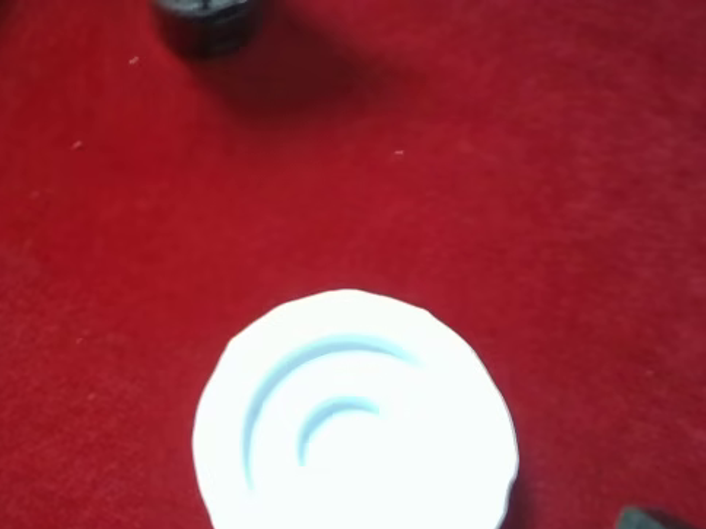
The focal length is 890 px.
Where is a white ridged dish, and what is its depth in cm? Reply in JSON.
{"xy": [356, 446], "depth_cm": 30.3}
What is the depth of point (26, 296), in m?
0.334
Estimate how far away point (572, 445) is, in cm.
32.1
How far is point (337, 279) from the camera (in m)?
0.334
